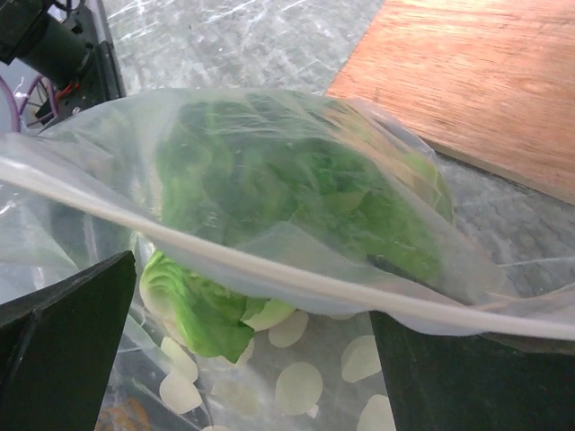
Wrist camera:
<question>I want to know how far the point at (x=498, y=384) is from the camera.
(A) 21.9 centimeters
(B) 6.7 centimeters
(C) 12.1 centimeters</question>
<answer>(B) 6.7 centimeters</answer>
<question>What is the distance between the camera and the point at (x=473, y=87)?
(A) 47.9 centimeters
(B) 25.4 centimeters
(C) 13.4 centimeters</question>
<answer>(B) 25.4 centimeters</answer>
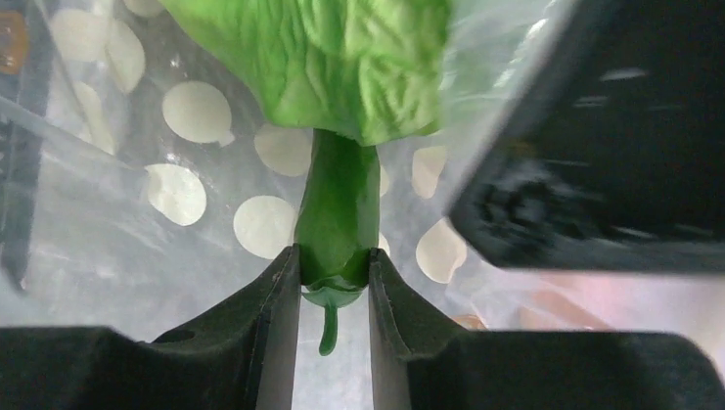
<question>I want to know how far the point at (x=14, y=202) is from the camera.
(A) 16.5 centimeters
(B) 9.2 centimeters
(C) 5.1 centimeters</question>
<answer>(A) 16.5 centimeters</answer>
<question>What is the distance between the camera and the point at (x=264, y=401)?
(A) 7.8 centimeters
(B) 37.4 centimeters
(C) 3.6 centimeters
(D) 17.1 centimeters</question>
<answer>(A) 7.8 centimeters</answer>
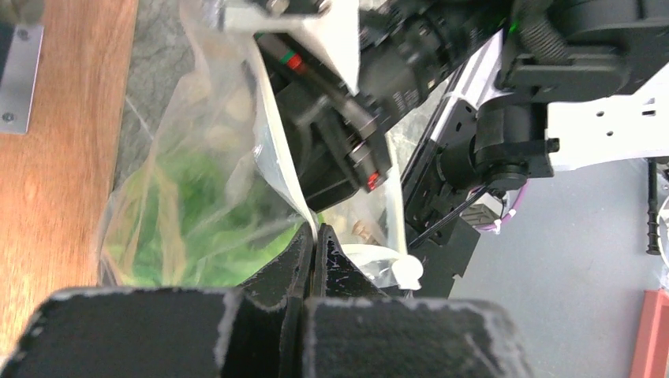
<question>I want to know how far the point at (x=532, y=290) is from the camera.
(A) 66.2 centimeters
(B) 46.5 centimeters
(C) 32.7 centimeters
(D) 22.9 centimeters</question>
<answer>(B) 46.5 centimeters</answer>
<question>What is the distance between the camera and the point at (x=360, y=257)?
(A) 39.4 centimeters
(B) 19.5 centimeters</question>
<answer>(B) 19.5 centimeters</answer>
